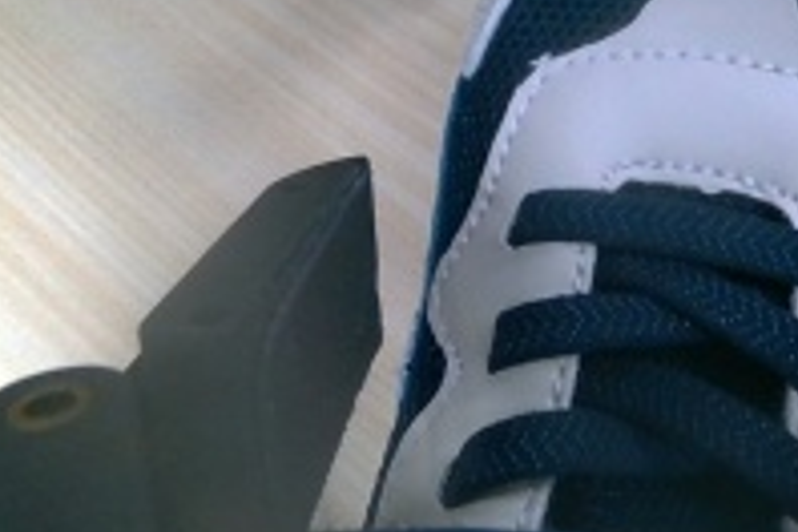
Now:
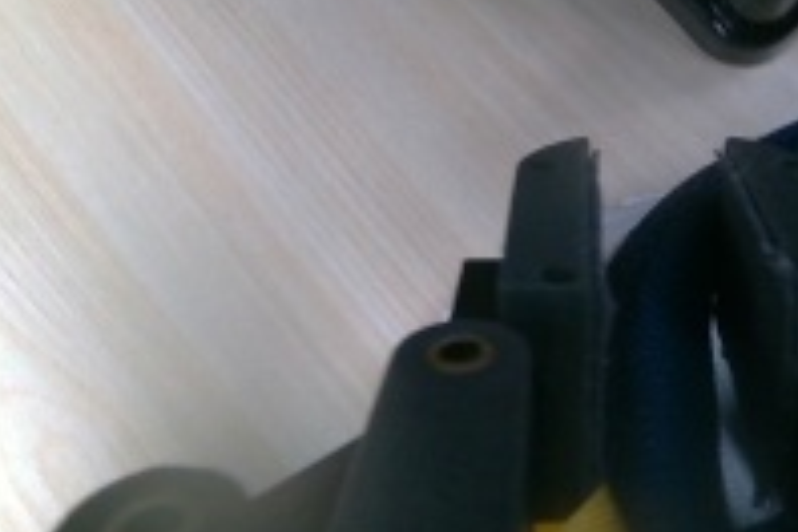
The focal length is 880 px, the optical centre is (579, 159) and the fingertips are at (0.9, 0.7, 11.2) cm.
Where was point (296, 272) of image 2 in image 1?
[36, 238]
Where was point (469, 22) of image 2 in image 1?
out of view
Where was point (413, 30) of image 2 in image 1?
out of view
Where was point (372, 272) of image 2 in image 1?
[115, 225]
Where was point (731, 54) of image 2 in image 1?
out of view
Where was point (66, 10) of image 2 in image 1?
out of view
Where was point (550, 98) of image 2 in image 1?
[276, 32]
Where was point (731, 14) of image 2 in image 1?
out of view
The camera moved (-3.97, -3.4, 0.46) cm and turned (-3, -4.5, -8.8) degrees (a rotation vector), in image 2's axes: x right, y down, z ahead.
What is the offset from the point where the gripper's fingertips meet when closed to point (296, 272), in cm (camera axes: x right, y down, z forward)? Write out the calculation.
Match in image 1: (36, 238)
Lens distortion: small
With the camera's turn undone = (36, 238) rotated by (3, 4.5, 8.8) degrees = (126, 114)
Shift in x = 126 - 296 = -170 px
Pixels from centre = 126 - 579 = -453 px
Depth = (focal length * move right - pixels from centre * move ahead) / shift = (880 * (-3.97) - (-453) * 0.46) / (-170) = (-3493.6 - (-208.38)) / (-170) = -3285.22 / (-170) = 19.3 cm
Right of the camera = (x - centre x) * depth / focal length = (296 - 579) * 19.3 / 880 = -6.2 cm
Down from the camera = (y - centre y) * depth / focal length = (272 - 159) * 19.3 / 880 = 2.5 cm
From the fingertips = (right, down, depth) - fingertips = (-6.2, 2.5, 19.3) - (0.9, 0.7, 11.2) = (-7.1, 1.8, 8.1) cm
Between the fingers? no
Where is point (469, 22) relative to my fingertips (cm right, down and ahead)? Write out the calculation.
Match in image 1: out of view, so can't triangulate
Estimated depth: about 19.7 cm
Right of the camera = (x - centre x) * depth / focal length = (469 - 579) * 19.7 / 880 = -2.5 cm
Down from the camera = (y - centre y) * depth / focal length = (22 - 159) * 19.7 / 880 = -3.1 cm
From the fingertips = (right, down, depth) - fingertips = (-2.5, -3.1, 19.7) - (0.9, 0.7, 11.2) = (-3.4, -3.8, 8.5) cm
Between the fingers? no
